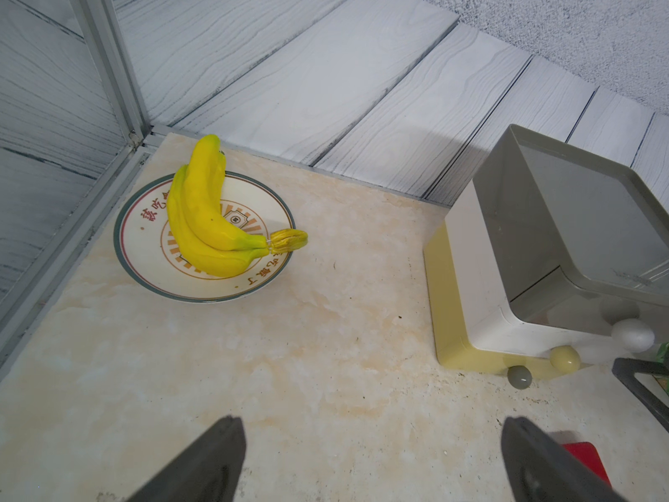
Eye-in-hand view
I need to know: is the point at (226,402) over 20 in from the camera? Reply YES or NO.
NO

Which one is deeper in the image, the point at (656,42) or the point at (515,462)?
the point at (656,42)

Could you check which is nearer to the camera, the point at (141,352) or the point at (219,70)?
the point at (141,352)

In this picture, how far from the camera is the point at (422,334)?
~14.8 in

Estimate the camera's range to the point at (414,102).
~16.2 in

